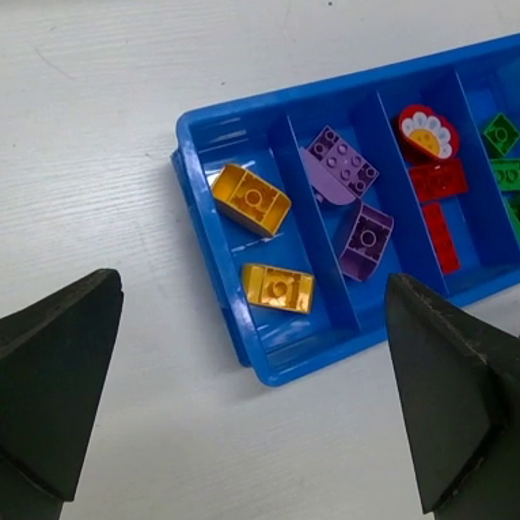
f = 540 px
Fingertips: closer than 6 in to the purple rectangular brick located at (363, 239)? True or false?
False
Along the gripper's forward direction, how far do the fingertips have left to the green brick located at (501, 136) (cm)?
31.2 cm
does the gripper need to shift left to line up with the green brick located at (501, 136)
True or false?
False
